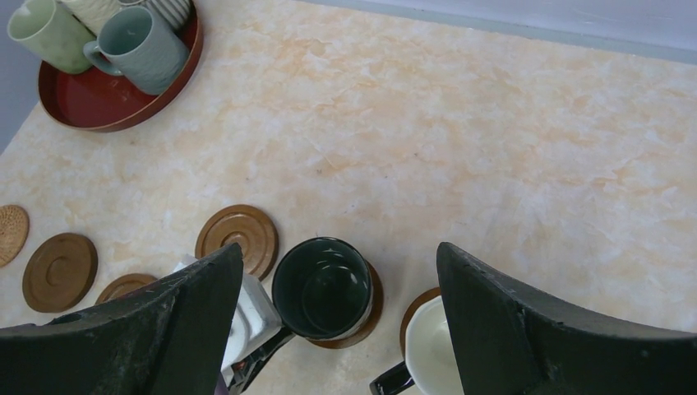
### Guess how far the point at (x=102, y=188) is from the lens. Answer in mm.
It's roughly 527 mm from the lens.

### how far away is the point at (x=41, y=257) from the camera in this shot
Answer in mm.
496 mm, roughly.

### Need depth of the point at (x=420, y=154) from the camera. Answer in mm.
444 mm from the camera.

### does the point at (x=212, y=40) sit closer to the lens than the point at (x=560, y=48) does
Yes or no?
No.

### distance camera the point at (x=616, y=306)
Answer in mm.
The depth is 351 mm.

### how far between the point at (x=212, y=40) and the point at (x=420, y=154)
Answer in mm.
Approximately 399 mm.

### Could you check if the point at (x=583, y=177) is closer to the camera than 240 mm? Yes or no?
No.

